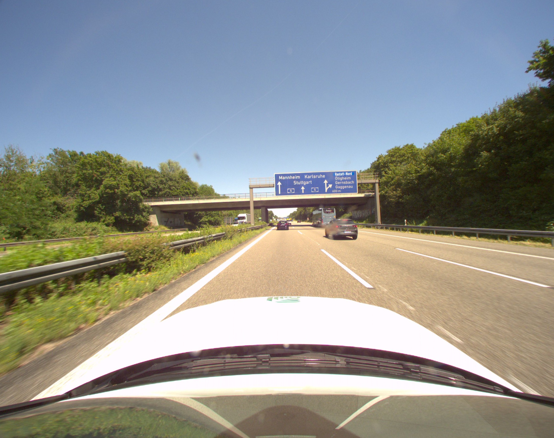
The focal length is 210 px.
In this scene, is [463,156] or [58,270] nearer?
[58,270]

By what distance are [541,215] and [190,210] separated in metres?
59.9

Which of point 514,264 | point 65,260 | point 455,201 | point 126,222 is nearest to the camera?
point 65,260

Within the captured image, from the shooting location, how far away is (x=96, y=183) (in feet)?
131

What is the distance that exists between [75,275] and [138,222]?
43.2 metres

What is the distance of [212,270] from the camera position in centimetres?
640

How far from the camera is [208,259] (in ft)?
26.2

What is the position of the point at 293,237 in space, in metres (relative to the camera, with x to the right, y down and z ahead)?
(1.10, 1.67, 17.89)

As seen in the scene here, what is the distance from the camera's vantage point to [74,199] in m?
41.4

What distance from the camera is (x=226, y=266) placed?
6930 millimetres

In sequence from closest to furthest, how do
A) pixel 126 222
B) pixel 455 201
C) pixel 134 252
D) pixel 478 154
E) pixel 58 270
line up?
pixel 58 270, pixel 134 252, pixel 478 154, pixel 455 201, pixel 126 222

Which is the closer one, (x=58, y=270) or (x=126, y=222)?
(x=58, y=270)

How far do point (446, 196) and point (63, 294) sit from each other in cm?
2962

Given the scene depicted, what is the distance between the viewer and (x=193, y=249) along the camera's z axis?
31.7 ft

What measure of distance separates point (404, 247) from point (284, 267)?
7.30m

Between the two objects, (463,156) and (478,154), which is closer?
(478,154)

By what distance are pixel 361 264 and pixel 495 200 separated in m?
19.5

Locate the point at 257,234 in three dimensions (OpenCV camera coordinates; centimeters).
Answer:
(-254, 174, 2209)

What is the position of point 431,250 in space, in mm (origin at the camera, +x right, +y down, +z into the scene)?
(6927, 1480, 9521)

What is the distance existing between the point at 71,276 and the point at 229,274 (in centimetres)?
340

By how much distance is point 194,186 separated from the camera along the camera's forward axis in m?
67.7

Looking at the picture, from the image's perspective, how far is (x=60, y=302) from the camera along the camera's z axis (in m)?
3.03

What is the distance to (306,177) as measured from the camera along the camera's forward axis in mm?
33461
